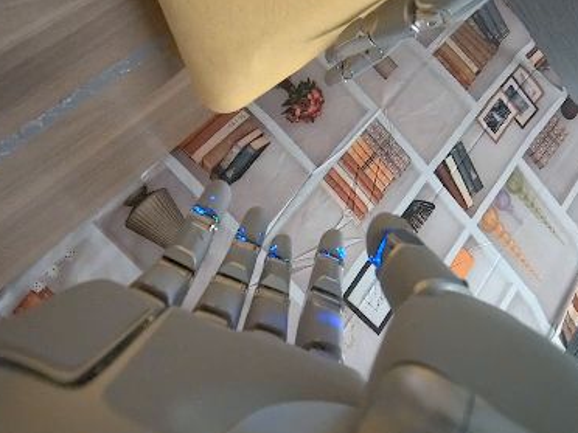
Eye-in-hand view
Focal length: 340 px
Query: Of the point at 47,283 and the point at 205,180, which is a longer way from the camera?
Result: The point at 205,180
Query: What distance separates the point at 572,134 from the camera?
Result: 843 mm
Query: Depth of the point at 162,30 from the viewer?
Result: 283 mm
